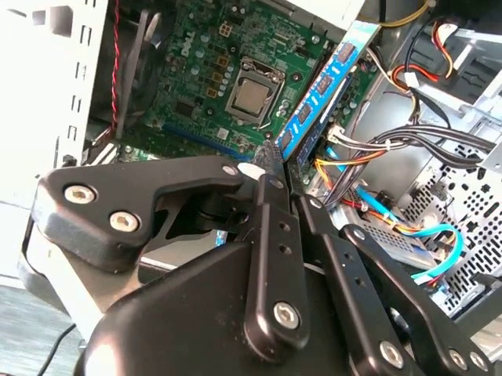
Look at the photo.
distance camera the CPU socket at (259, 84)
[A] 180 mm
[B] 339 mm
B

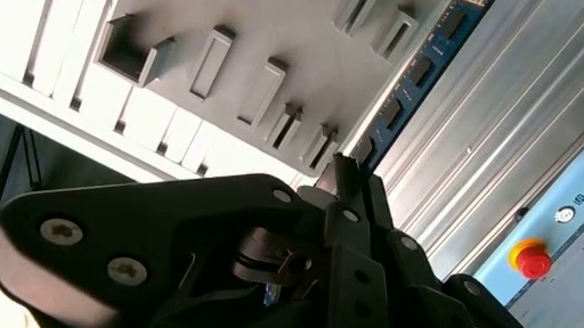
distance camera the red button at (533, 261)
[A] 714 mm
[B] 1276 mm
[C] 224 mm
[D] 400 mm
D

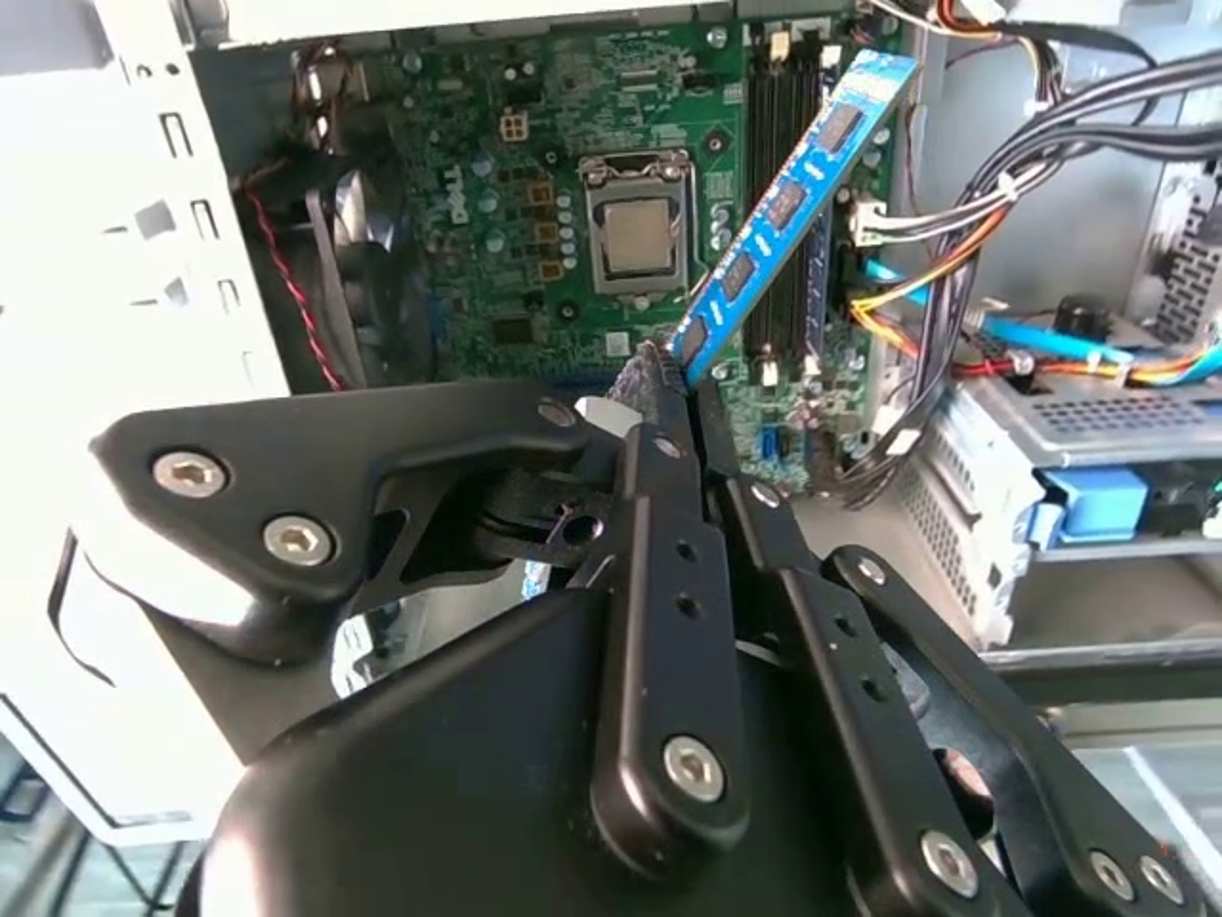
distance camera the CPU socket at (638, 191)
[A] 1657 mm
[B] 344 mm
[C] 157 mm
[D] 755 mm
B

